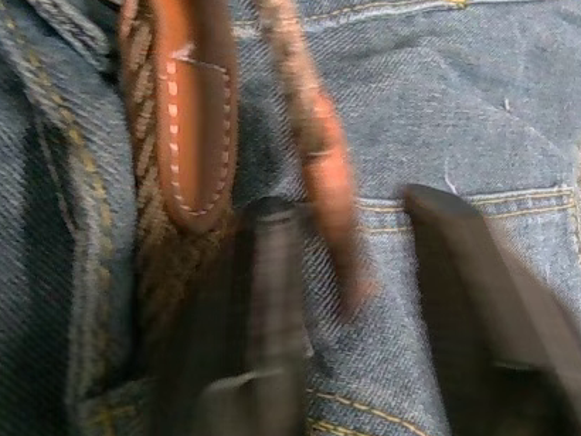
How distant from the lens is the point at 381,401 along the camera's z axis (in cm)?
13.8

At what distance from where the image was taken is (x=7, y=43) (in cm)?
9.4

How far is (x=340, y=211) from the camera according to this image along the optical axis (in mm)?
105

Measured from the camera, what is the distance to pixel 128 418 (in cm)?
9.6

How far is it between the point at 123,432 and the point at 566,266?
212mm

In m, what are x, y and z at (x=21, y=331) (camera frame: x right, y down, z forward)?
(-0.044, 0.019, 0.093)

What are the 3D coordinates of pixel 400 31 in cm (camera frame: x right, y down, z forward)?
(3.6, -6.1, 18.0)

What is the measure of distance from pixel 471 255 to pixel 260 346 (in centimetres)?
3.1

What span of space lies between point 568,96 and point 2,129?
0.254 metres

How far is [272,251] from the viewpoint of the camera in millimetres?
82

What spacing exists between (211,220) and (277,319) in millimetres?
34

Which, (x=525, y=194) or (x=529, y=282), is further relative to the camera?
(x=525, y=194)

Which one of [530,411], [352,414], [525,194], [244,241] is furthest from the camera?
[525,194]

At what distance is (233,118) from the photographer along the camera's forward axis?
105 millimetres

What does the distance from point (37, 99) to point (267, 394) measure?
6.4 cm

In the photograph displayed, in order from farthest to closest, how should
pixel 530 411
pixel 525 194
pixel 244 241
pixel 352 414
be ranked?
pixel 525 194
pixel 352 414
pixel 244 241
pixel 530 411

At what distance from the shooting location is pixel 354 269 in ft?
0.370

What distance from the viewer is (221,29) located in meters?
0.103

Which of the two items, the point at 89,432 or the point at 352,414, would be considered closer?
the point at 89,432

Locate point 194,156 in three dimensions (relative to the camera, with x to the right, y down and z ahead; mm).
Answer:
(-17, -11, 98)

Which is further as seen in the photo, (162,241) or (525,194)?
(525,194)

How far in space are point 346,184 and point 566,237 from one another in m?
0.183

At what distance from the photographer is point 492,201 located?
0.685ft
